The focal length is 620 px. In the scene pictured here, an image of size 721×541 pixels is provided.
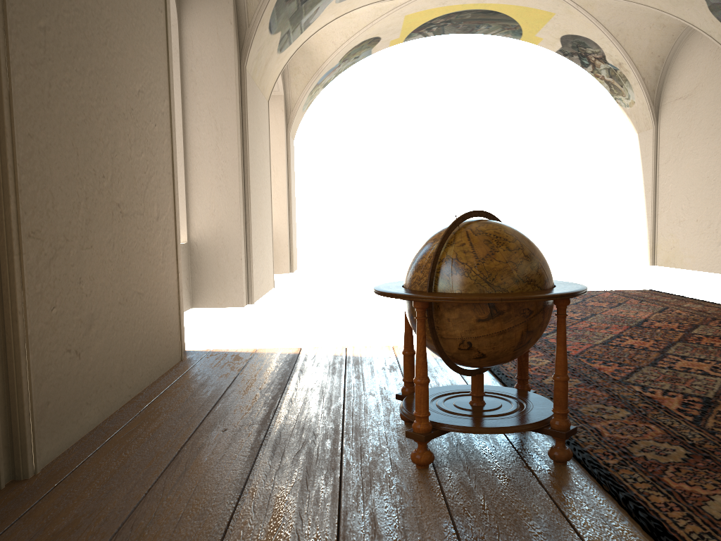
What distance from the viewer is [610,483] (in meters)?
3.19

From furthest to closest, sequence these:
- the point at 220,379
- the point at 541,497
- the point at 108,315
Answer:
the point at 220,379, the point at 108,315, the point at 541,497

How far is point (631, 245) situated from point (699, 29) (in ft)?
25.2

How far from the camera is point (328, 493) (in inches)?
126

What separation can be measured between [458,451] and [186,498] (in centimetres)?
158

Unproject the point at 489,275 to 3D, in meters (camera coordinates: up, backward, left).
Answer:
(0.04, -3.41, -0.71)

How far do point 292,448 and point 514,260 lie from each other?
175cm

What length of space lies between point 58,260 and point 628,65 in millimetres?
18326

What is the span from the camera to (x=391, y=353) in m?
6.66

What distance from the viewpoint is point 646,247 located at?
64.3 feet

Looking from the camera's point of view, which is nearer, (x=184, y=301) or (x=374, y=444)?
(x=374, y=444)

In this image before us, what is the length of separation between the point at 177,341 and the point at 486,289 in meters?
3.99

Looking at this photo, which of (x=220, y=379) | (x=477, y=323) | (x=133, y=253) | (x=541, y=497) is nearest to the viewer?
(x=541, y=497)

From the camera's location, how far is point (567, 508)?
2.97 metres

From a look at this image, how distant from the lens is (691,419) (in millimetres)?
4193

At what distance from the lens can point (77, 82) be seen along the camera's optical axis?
13.7 feet

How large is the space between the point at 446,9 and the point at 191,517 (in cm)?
1747

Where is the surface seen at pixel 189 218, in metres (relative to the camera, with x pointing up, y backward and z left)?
(1.10, -10.72, 2.94)

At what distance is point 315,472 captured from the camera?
3470 mm

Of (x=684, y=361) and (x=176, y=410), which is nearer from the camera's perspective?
(x=176, y=410)

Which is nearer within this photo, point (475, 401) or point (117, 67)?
point (475, 401)

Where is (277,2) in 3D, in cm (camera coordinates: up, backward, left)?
(496, -1104, 148)

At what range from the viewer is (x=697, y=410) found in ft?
14.4
